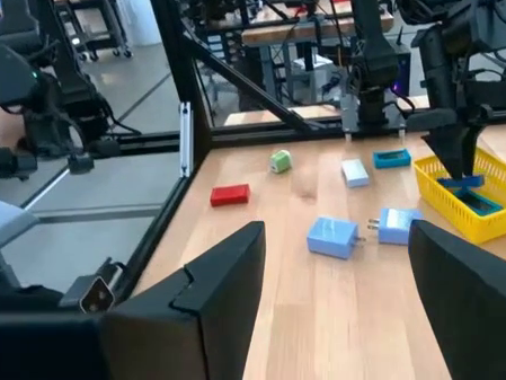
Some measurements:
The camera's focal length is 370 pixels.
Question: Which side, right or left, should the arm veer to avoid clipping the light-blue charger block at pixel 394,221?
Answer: Left

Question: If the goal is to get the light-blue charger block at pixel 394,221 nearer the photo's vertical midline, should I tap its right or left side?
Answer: Right

